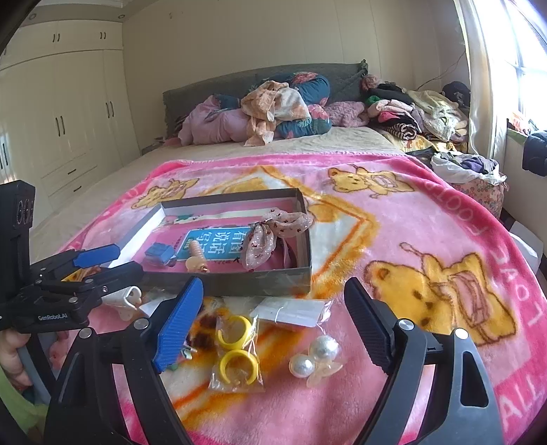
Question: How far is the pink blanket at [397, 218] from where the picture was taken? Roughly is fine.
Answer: The camera's distance to the pink blanket at [397, 218] comes out to 34 cm.

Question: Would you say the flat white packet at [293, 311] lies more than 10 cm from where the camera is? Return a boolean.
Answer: true

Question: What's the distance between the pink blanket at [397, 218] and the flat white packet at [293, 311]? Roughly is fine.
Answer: The straight-line distance between the pink blanket at [397, 218] and the flat white packet at [293, 311] is 27 cm.

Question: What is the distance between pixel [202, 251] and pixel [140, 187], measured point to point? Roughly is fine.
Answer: The Euclidean distance from pixel [202, 251] to pixel [140, 187] measures 53 cm.

